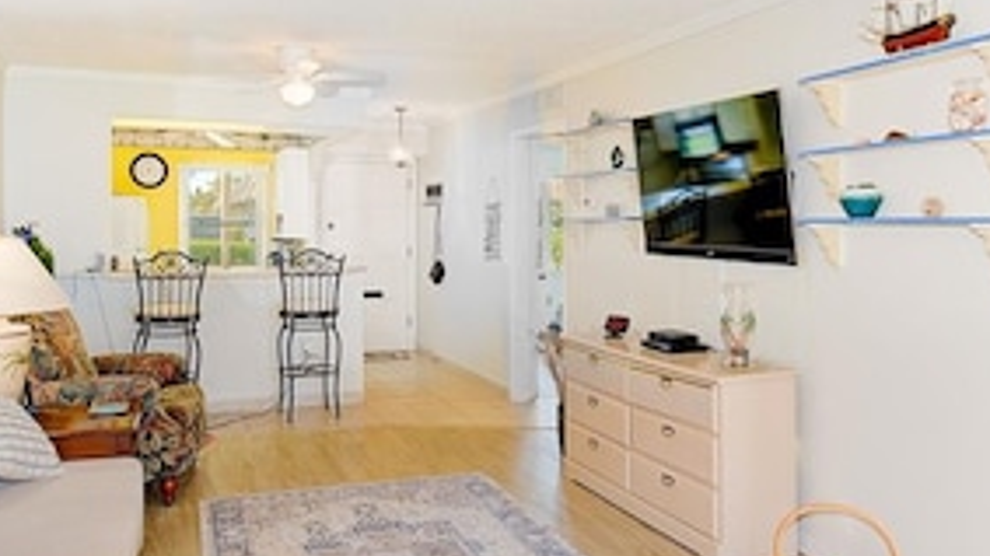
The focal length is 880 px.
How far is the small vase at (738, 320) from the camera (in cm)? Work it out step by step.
Opposite edges: (738, 281), (738, 368)
Real span ≈ 38.3 cm
Span in pixels = 368 − 281 = 87 px
Distance = focal length × real span / span in pixels = 880 × 38.3 / 87 = 387.4 cm
